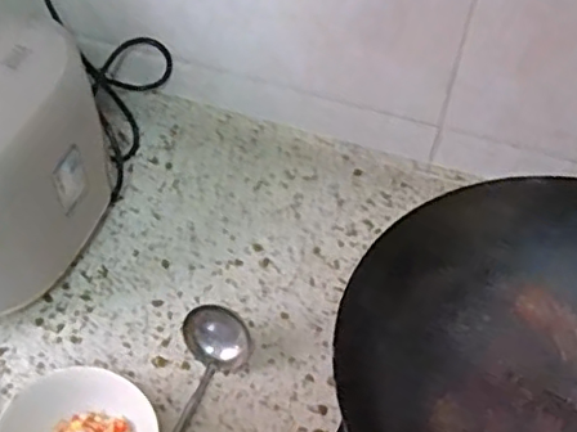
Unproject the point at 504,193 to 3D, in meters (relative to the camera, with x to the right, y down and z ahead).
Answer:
(0.176, -0.018, 0.636)

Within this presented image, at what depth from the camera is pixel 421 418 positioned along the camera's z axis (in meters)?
0.564

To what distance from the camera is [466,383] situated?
23.26 inches

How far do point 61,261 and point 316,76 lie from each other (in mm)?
332

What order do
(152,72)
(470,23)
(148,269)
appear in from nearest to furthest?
(470,23) → (148,269) → (152,72)

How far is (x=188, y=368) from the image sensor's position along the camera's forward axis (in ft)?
2.300

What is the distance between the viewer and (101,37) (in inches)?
34.67

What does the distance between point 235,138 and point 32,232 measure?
283 millimetres

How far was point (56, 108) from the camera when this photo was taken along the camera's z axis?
66.3 centimetres

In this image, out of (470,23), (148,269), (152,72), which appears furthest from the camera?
(152,72)

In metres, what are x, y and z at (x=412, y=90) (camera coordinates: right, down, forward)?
(0.123, -0.125, 0.774)

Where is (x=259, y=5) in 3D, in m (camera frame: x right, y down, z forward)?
(-0.030, -0.211, 0.764)

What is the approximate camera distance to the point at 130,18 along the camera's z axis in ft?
2.716

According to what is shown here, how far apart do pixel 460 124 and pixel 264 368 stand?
0.310 m

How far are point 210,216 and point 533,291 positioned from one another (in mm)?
352

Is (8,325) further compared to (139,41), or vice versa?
(139,41)

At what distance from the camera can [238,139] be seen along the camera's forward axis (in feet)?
2.877

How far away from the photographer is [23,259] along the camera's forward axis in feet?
2.268

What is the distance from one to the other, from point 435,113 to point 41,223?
404 mm

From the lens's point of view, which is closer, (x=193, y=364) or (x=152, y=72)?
(x=193, y=364)

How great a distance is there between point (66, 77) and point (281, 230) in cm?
27.7

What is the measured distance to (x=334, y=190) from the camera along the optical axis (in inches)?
33.31

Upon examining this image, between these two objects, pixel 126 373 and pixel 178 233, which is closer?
pixel 126 373
